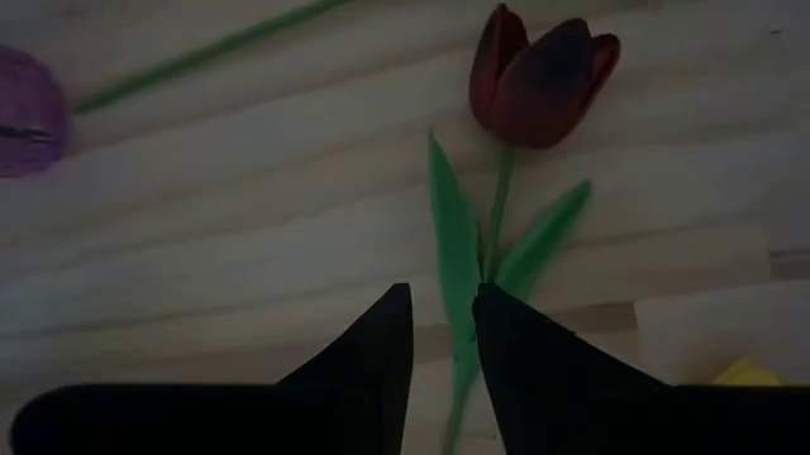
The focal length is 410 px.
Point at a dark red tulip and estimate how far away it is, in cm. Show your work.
Pixel: (538, 77)
Edge pixels: (477, 48), (590, 104)
Size in the image = √((590 - 477)² + (104 - 48)²) = 126 px
True size ≈ 4.4 cm
Distance from the camera = focal length × true size / size in the image = 410 × 4.4 / 126 = 14.3 cm
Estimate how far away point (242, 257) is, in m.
0.204
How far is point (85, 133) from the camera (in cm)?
21.2
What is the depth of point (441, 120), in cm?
17.3
